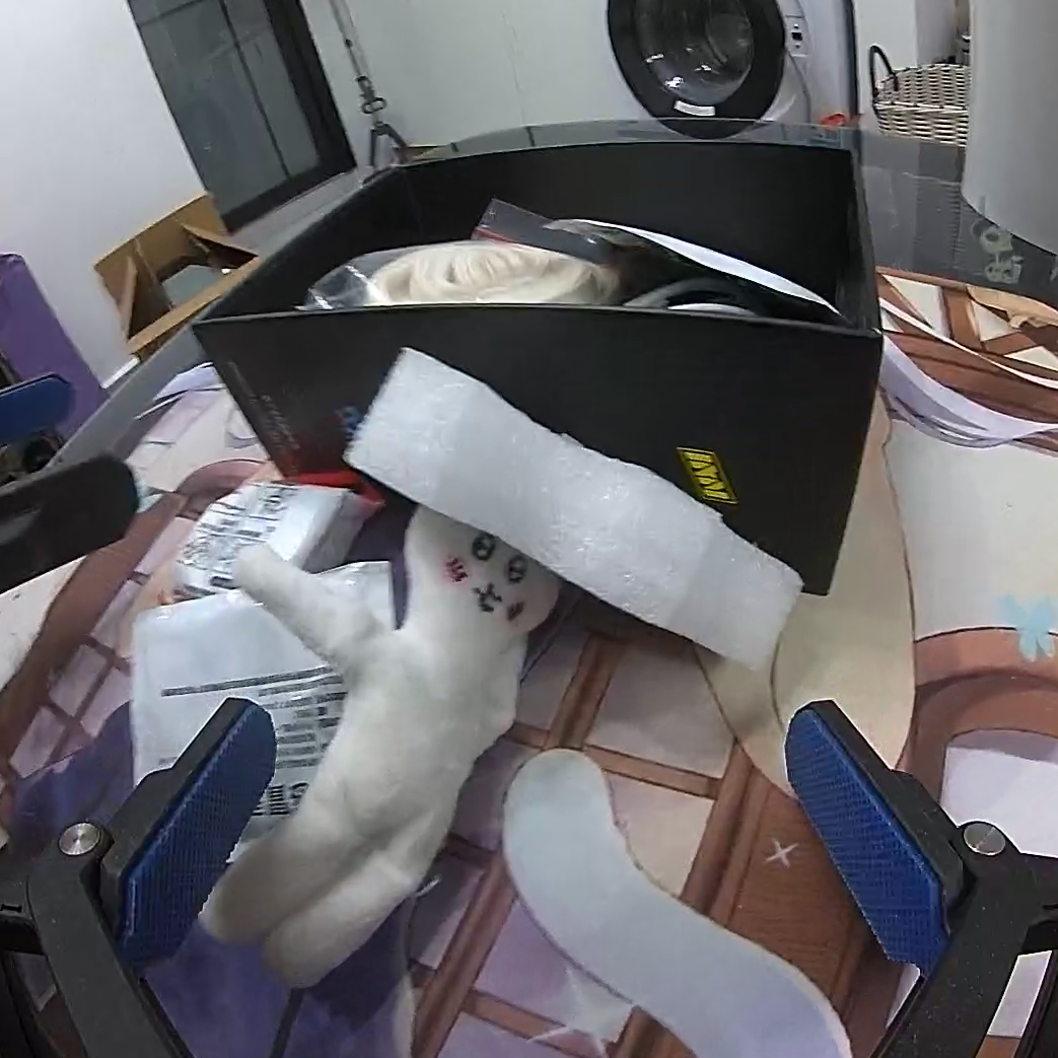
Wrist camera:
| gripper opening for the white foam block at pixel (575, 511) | 2.2 centimeters |
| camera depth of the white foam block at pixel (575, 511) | 10.8 centimeters |
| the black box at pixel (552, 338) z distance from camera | 11.6 centimeters |
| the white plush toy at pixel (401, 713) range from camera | 10.8 centimeters |
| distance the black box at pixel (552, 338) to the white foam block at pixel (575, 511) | 3.5 centimeters |
